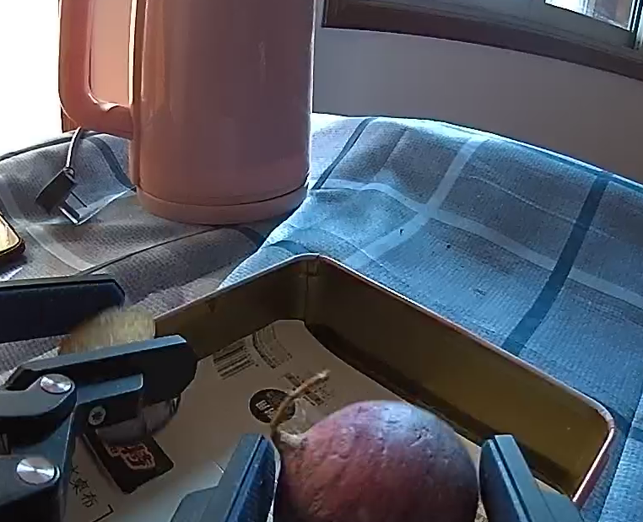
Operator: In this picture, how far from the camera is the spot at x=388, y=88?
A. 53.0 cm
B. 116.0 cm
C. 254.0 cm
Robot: B. 116.0 cm
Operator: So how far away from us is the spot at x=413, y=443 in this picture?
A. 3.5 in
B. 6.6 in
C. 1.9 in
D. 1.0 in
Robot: A. 3.5 in
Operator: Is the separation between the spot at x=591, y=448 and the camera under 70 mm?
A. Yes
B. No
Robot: B. No
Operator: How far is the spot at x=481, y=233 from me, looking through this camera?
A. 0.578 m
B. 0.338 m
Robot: B. 0.338 m
